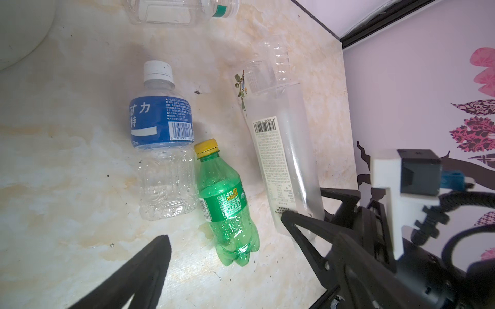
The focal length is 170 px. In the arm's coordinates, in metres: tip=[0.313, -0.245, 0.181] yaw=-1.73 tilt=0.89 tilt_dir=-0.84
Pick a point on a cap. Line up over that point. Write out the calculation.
Cap: pixel (157, 69)
Spot straight below the gripper: (168, 209)
Gap right in the image ~ -0.035 m
Gap up in the image ~ 0.148 m
Image right, in the arm's axes = (cos(yaw), sin(yaw)) = (cos(-1.73), sin(-1.73)) = (-0.159, -0.987)
Image up, in the arm's axes = (-sin(yaw), cos(yaw)) = (0.987, -0.159)
Move = gap right * image right + gap up * image up = -0.035 * (-0.159, -0.987) + 0.148 * (0.987, -0.159) = (0.152, 0.011) m
Target = tip + move = (0.313, -0.245) + (0.152, 0.011) = (0.465, -0.234) m
Length of the move = sqrt(0.152**2 + 0.011**2) = 0.152 m
Lined up already (within 0.02 m)? 0.152 >= 0.02, so no
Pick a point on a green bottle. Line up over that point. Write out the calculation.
Green bottle: pixel (222, 195)
Spot straight below the gripper: (168, 209)
Gap right in the image ~ 0.048 m
Gap up in the image ~ 0.017 m
Image right, in the arm's axes = (cos(yaw), sin(yaw)) = (cos(-1.73), sin(-1.73)) = (-0.159, -0.987)
Image up, in the arm's axes = (-sin(yaw), cos(yaw)) = (0.987, -0.159)
Move = gap right * image right + gap up * image up = 0.048 * (-0.159, -0.987) + 0.017 * (0.987, -0.159) = (0.009, -0.050) m
Target = tip + move = (0.313, -0.245) + (0.009, -0.050) = (0.322, -0.295) m
Length of the move = sqrt(0.009**2 + (-0.050)**2) = 0.051 m
Lined up already (within 0.02 m)? 0.051 >= 0.02, so no
